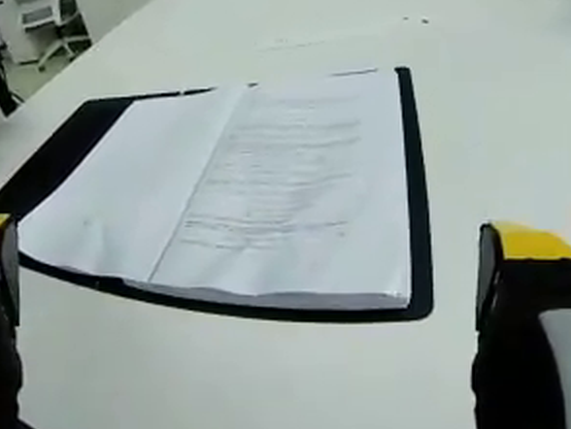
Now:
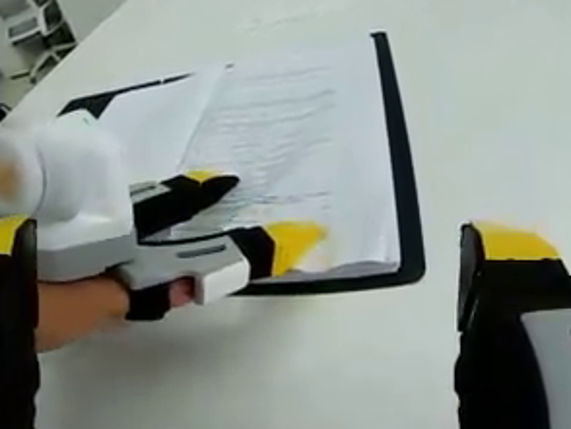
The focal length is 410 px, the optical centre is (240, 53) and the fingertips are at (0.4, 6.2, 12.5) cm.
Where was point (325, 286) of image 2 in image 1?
[335, 315]
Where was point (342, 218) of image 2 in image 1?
[356, 248]
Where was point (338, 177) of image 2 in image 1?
[355, 208]
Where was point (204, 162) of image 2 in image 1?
[223, 179]
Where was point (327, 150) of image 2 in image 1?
[346, 180]
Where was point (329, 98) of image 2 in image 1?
[350, 128]
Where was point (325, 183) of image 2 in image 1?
[342, 213]
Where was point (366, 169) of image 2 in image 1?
[382, 202]
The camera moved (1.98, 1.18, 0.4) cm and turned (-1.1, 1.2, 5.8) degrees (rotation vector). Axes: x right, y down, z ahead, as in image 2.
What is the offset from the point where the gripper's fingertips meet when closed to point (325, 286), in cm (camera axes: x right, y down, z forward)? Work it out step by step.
In image 1: (335, 315)
Lens distortion: too large to triangulate
Depth ≈ 21.8 cm
Right of the camera ≈ 5.2 cm
Down from the camera ≈ 14.3 cm
Offset = (right, down, depth) - fingertips = (5.2, 14.3, 21.8) - (0.4, 6.2, 12.5) = (4.8, 8.1, 9.3) cm
Is that point where the fingertips would close? no
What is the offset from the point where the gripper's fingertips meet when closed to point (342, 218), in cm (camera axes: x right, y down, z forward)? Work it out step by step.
In image 1: (356, 248)
Lens distortion: too large to triangulate
Depth ≈ 24.6 cm
Right of the camera ≈ 6.7 cm
Down from the camera ≈ 10.8 cm
Offset = (right, down, depth) - fingertips = (6.7, 10.8, 24.6) - (0.4, 6.2, 12.5) = (6.3, 4.6, 12.1) cm
Is that point where the fingertips would close? no
